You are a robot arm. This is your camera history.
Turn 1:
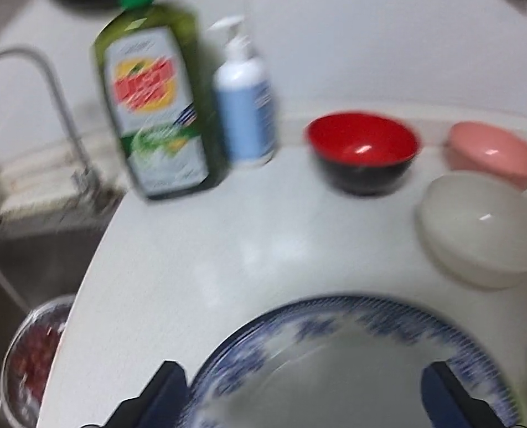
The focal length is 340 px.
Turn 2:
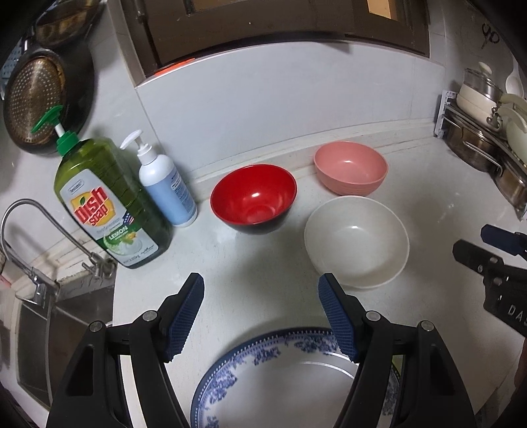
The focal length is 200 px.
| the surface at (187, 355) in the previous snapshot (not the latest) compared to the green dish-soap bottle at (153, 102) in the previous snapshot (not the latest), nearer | surface at (187, 355) in the previous snapshot (not the latest) |
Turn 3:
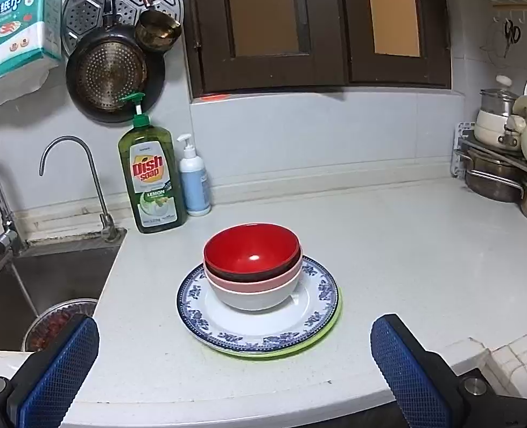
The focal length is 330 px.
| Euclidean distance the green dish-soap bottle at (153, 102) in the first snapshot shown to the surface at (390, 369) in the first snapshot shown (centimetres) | 29.8 |
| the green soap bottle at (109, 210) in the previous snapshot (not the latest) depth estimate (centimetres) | 20.5 |
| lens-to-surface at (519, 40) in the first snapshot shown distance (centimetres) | 31.4 |
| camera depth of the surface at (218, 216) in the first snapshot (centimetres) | 34.6 |
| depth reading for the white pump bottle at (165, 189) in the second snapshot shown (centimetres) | 26.4 |
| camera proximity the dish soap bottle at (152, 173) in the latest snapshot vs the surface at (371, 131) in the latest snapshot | dish soap bottle at (152, 173) in the latest snapshot |
